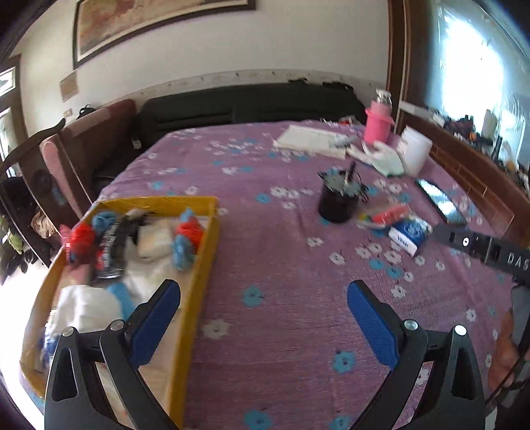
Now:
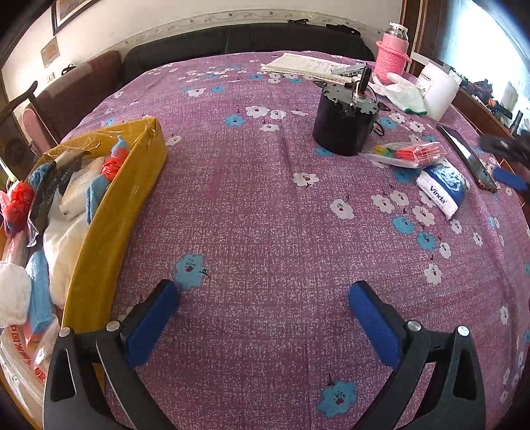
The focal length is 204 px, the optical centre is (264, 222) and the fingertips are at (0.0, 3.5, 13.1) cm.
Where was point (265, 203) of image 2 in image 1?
[292, 257]
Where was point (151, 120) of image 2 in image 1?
[212, 199]
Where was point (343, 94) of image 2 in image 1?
[337, 182]
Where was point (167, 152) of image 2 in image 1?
[220, 221]
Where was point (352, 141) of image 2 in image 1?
[344, 213]
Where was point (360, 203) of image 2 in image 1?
[348, 254]
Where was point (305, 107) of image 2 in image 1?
[312, 185]
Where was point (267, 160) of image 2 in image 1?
[290, 229]
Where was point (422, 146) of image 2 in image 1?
[391, 211]
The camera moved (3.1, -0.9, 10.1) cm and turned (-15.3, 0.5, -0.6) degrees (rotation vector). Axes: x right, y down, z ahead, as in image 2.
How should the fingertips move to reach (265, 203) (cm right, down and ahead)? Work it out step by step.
In image 1: (292, 257)
Lens distortion: small
Without the rotation = (292, 257) rotated by (15.3, -0.5, 0.6) degrees = (290, 202)
Parallax in x = 290 − 265 = 25 px
Pixels from centre = 290 − 264 = 26 px
Depth = (focal length × move right − pixels from centre × move ahead) ÷ parallax = (204 × 3.1 − 26 × 10.1) ÷ 25 = (632.4 − 262.6) ÷ 25 = 369.8 ÷ 25 = 14.8 cm
Right of the camera = (x − centre x) × depth ÷ focal length = (265 − 264) × 14.8 ÷ 204 = 0.1 cm
Down from the camera = (y − centre y) × depth ÷ focal length = (203 − 222) × 14.8 ÷ 204 = -1.4 cm
Offset = (right, down, depth) − fingertips = (0.1, -1.4, 14.8) − (0.0, 3.5, 13.1) = (0.1, -4.9, 1.7) cm
If I closed now, would that point be between the fingertips? no
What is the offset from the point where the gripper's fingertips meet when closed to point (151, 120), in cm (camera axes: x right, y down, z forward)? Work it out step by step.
In image 1: (212, 199)
Lens distortion: too large to triangulate
Depth by eye ≈ 14.6 cm
Right of the camera ≈ -10.2 cm
Down from the camera ≈ -9.2 cm
Offset = (right, down, depth) − fingertips = (-10.2, -9.2, 14.6) − (0.0, 3.5, 13.1) = (-10.2, -12.7, 1.5) cm
If I closed now, would that point be between the fingertips? no
